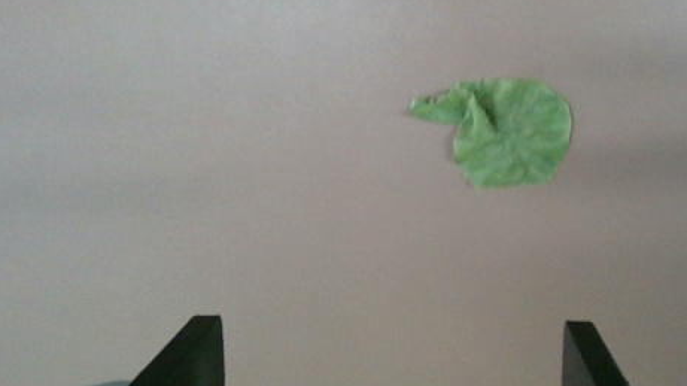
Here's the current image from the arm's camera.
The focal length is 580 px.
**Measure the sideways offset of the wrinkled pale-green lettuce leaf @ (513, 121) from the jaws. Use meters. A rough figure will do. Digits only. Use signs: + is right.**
0.09

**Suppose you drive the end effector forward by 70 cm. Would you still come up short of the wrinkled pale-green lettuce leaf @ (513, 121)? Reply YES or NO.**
NO.

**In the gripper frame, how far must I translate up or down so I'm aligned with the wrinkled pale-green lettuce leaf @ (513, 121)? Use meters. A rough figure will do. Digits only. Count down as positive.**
-0.04

